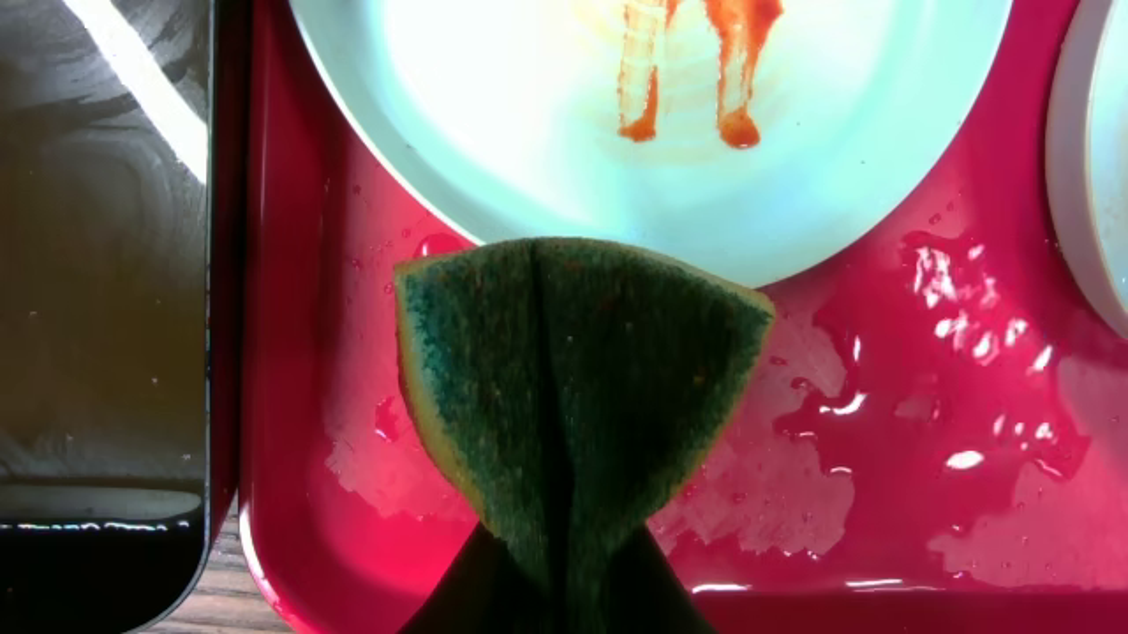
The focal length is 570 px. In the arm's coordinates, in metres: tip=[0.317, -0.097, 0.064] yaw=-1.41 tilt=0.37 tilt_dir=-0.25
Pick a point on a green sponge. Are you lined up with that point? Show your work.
Green sponge: pixel (573, 388)
Spot straight below the gripper: (523, 406)
Gap right in the picture ≈ -0.002 m
Gap up in the picture ≈ 0.028 m
Picture right, in the arm's axes = (cos(yaw), sin(yaw)) = (cos(-1.41), sin(-1.41)) = (0.160, -0.987)
Picture up, in the arm's axes = (-sin(yaw), cos(yaw)) = (0.987, 0.160)
Move = gap right × picture right + gap up × picture up = -0.002 × (0.160, -0.987) + 0.028 × (0.987, 0.160) = (0.027, 0.006) m
Target = tip + move = (0.317, -0.097) + (0.027, 0.006) = (0.344, -0.091) m
Length of the move = √(0.027² + 0.006²) = 0.028 m
Lined up (within 0.02 m)? 0.028 ≥ 0.02, so no
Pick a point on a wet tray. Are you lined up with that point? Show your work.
Wet tray: pixel (882, 439)
Spot straight below the gripper: (523, 406)
Gap right in the picture ≈ 0.114 m
Gap up in the picture ≈ -0.014 m
Picture right, in the arm's axes = (cos(yaw), sin(yaw)) = (cos(-1.41), sin(-1.41)) = (0.160, -0.987)
Picture up, in the arm's axes = (-sin(yaw), cos(yaw)) = (0.987, 0.160)
Move = gap right × picture right + gap up × picture up = 0.114 × (0.160, -0.987) + (-0.014) × (0.987, 0.160) = (0.004, -0.115) m
Target = tip + move = (0.317, -0.097) + (0.004, -0.115) = (0.321, -0.212) m
Length of the move = √(0.004² + (-0.115)²) = 0.115 m
Lined up (within 0.02 m)? 0.115 ≥ 0.02, so no
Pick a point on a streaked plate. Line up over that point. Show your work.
Streaked plate: pixel (653, 106)
Spot straight below the gripper: (523, 406)
Gap right in the picture ≈ 0.036 m
Gap up in the picture ≈ 0.083 m
Picture right, in the arm's axes = (cos(yaw), sin(yaw)) = (cos(-1.41), sin(-1.41)) = (0.160, -0.987)
Picture up, in the arm's axes = (-sin(yaw), cos(yaw)) = (0.987, 0.160)
Move = gap right × picture right + gap up × picture up = 0.036 × (0.160, -0.987) + 0.083 × (0.987, 0.160) = (0.088, -0.022) m
Target = tip + move = (0.317, -0.097) + (0.088, -0.022) = (0.405, -0.119) m
Length of the move = √(0.088² + (-0.022)²) = 0.091 m
Lined up before moving (within 0.02 m)? 0.091 ≥ 0.02, so no
